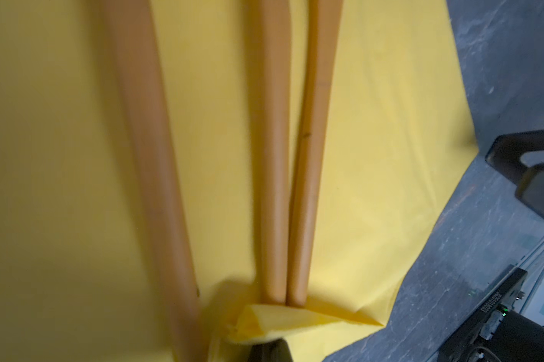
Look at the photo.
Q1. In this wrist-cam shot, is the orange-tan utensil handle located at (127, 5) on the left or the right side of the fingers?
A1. Left

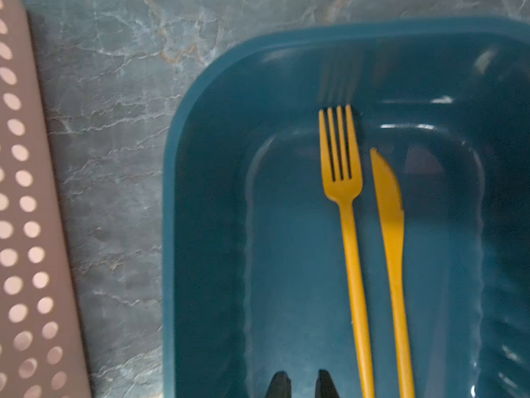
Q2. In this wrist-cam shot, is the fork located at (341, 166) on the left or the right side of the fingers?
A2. Right

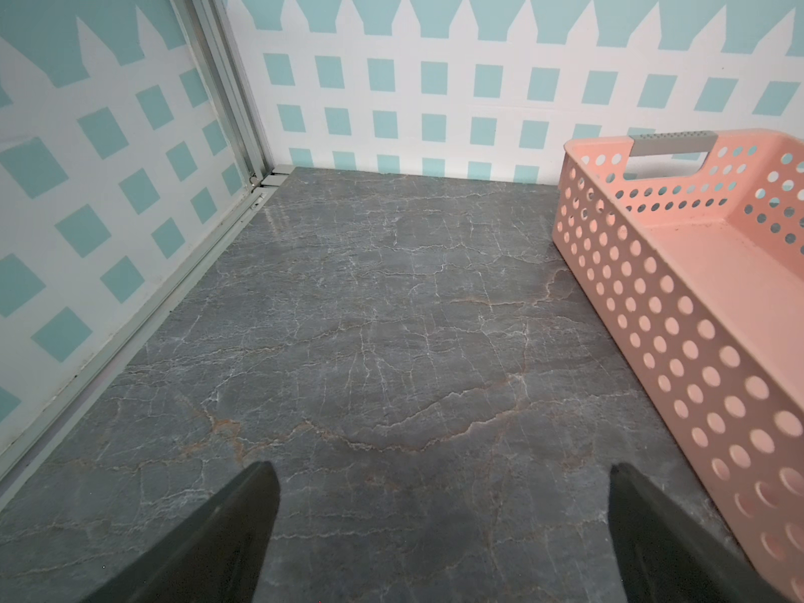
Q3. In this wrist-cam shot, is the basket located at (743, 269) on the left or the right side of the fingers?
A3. Right

